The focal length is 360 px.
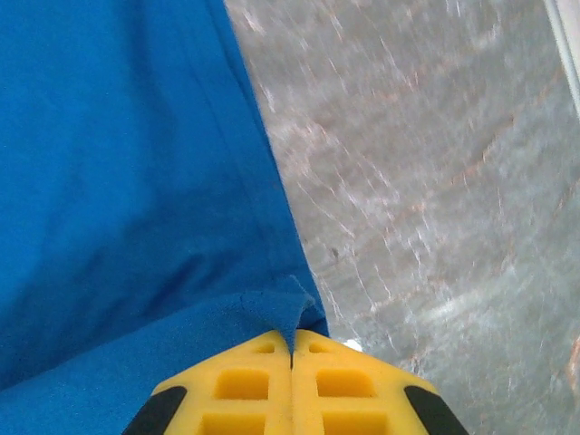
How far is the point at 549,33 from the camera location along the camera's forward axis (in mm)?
209

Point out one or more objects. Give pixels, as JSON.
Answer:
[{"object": "fabric", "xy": [282, 313]}]

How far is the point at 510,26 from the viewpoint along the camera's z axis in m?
0.205

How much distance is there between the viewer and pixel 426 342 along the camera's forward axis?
20.6 centimetres

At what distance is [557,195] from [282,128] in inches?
6.76

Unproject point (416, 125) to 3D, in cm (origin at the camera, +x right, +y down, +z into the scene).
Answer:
(7.0, -5.0, 20.0)

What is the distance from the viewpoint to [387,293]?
201mm

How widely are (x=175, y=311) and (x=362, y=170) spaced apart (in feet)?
0.413

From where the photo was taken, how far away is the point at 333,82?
193 mm

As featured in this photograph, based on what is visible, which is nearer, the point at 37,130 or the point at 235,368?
the point at 235,368

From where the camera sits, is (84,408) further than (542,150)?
No

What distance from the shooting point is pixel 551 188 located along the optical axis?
212mm

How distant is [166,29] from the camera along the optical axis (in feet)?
0.589

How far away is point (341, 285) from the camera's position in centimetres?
19.8

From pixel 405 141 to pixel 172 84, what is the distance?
0.129 metres

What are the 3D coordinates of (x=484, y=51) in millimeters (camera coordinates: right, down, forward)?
(111, -95, 204)

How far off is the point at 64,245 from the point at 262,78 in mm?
132

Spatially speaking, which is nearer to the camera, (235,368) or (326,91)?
(235,368)
